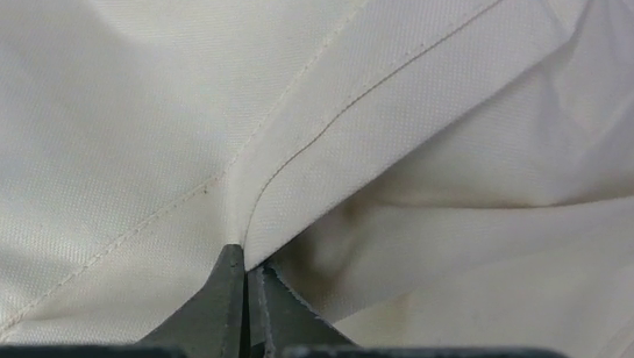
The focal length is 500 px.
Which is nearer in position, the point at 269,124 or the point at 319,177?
the point at 319,177

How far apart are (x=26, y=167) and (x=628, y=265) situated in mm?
200

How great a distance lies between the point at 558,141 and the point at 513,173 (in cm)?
1.7

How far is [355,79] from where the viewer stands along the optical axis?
0.132m

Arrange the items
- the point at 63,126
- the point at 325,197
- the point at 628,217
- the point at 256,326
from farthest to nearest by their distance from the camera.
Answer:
the point at 628,217 > the point at 63,126 > the point at 325,197 > the point at 256,326

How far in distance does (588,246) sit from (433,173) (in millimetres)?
63

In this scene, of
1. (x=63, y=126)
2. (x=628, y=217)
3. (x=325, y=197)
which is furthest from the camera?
(x=628, y=217)

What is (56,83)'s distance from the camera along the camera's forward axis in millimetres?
154

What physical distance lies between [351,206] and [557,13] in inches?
3.33

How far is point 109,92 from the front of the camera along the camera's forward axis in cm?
15.7

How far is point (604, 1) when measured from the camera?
0.563ft

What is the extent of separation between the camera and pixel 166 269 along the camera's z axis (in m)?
0.147

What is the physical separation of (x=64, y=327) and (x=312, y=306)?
76 millimetres

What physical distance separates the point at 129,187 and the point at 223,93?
0.042 metres

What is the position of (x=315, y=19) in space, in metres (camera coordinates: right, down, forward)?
(-0.001, -0.047, 0.151)

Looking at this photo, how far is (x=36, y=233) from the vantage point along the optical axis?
14.2 centimetres

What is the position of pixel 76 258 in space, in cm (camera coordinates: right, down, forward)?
(-7.3, 2.4, 14.3)

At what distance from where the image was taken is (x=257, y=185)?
0.451ft

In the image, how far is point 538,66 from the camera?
0.159 m

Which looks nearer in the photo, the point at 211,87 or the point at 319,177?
the point at 319,177

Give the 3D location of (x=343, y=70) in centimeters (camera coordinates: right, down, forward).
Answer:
(0.7, -2.9, 13.7)

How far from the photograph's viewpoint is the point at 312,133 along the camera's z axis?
130 millimetres

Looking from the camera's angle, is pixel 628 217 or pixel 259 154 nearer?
pixel 259 154
